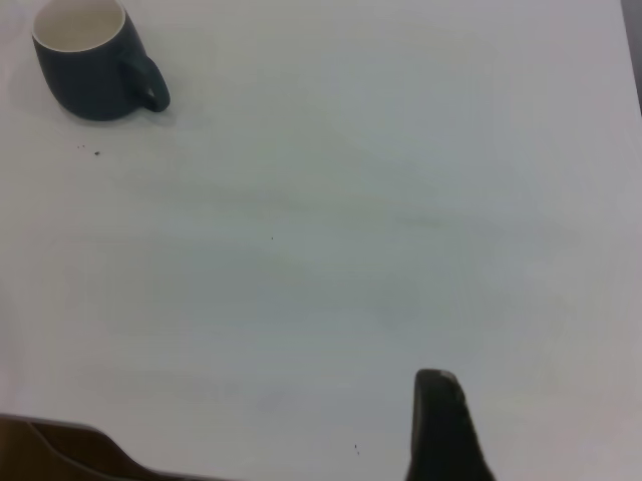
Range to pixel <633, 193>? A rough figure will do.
55 cm, roughly.
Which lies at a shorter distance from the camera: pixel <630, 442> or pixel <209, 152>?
I'd say pixel <630, 442>.
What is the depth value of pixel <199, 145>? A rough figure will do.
Roughly 57 cm from the viewpoint.
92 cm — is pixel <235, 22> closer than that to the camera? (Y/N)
Y.
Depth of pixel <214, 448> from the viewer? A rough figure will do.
Around 44 cm.
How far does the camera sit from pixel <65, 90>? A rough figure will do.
Looks like 55 cm.
